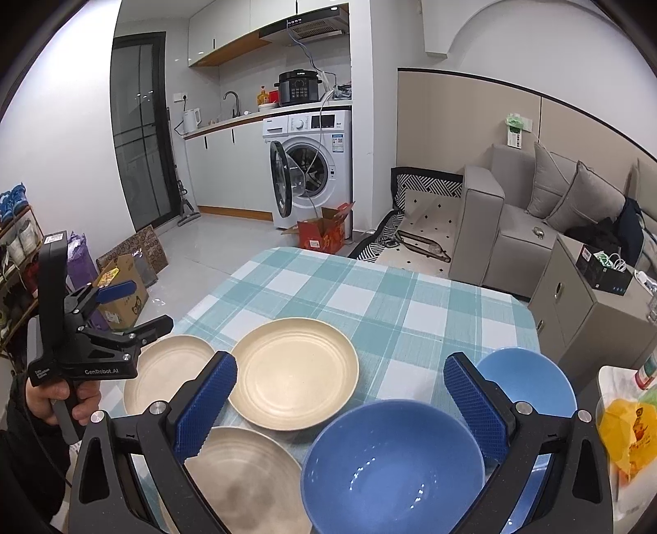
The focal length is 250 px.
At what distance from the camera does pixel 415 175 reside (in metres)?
1.69

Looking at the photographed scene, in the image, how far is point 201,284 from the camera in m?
1.34

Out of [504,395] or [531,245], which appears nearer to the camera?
[504,395]

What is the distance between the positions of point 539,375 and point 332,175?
143.6cm

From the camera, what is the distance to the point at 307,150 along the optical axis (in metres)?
1.37

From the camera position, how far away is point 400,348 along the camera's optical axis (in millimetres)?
395

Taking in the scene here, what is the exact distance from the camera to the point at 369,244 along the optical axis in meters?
1.56

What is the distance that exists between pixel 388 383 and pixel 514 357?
185 millimetres

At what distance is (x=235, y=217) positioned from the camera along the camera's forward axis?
84.66 inches

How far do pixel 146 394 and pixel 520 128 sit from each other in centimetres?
206.9

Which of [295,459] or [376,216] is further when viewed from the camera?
[376,216]

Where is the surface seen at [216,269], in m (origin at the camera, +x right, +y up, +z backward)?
(-0.782, 0.097, -1.458)

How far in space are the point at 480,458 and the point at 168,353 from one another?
1.610ft

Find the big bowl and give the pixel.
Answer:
(390,464)

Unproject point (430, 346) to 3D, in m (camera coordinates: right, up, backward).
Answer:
(0.151, -0.103, -0.393)

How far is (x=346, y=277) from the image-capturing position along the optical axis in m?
0.56

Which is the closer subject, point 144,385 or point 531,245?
point 144,385

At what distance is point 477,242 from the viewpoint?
1049 millimetres
